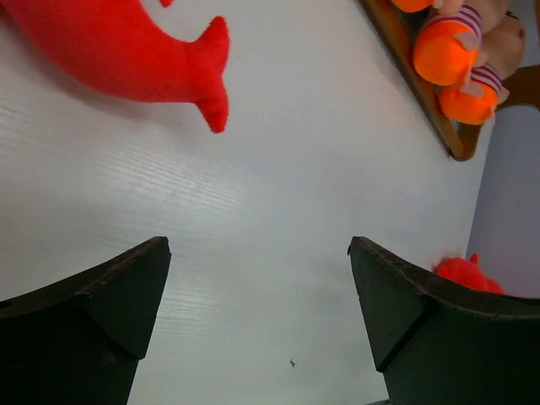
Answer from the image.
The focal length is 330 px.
> If a sheet slid horizontally across the camera's lens and covered the red shark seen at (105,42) before the orange-footed striped doll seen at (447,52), which side did it come in from, right or left?
a) left b) right
a
> If someone pokes the left side of the red shark from the camera's perspective, does it slide closer or farther with respect to the orange-footed striped doll?
a) farther b) closer
b
> Which of the red shark or the orange-footed striped doll could the wrist camera touch with a longer straight move?
a) the red shark b) the orange-footed striped doll
b
